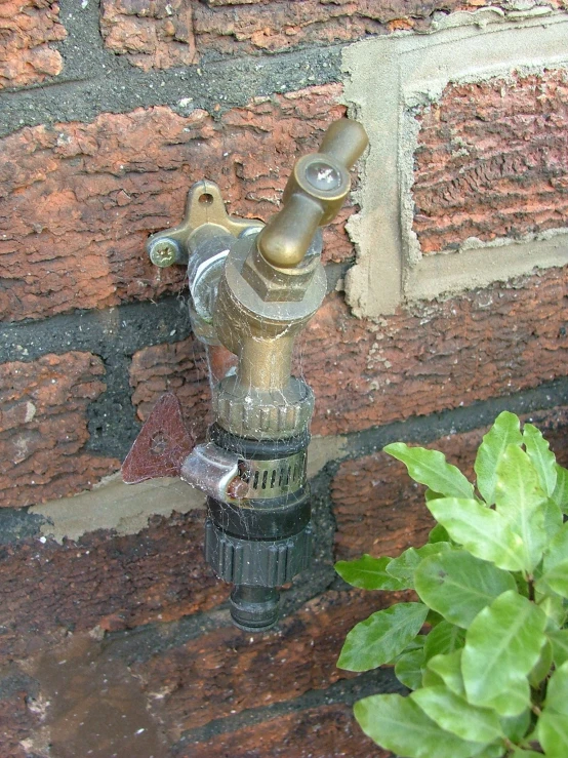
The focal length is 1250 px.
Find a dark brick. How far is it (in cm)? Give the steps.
Pixel: (255, 662)
Edge pixels: (151, 701), (399, 598)
Size in the image = sqrt((399 - 151)^2 + (701 - 598)^2) = 269 px
Real size ≈ 11.9 cm
Distance from the camera = focal length * real size / size in the image = 1250 * 11.9 / 269 = 55.3 cm
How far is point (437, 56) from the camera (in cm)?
46.8
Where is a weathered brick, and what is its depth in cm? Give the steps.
Pixel: (395, 358)
Edge pixels: (133, 395), (564, 333)
Size in the image = sqrt((564 - 133)^2 + (395 - 333)^2) = 435 px
Real size ≈ 18.1 cm
Distance from the camera = focal length * real size / size in the image = 1250 * 18.1 / 435 = 52.0 cm
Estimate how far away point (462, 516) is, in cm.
35.2
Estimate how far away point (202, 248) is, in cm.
44.8
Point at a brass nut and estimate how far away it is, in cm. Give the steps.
Pixel: (264, 409)
Edge pixels: (213, 408), (313, 411)
Size in the image = sqrt((313 - 213)^2 + (411 - 408)^2) = 100 px
Real size ≈ 3.4 cm
Distance from the camera = focal length * real size / size in the image = 1250 * 3.4 / 100 = 42.5 cm
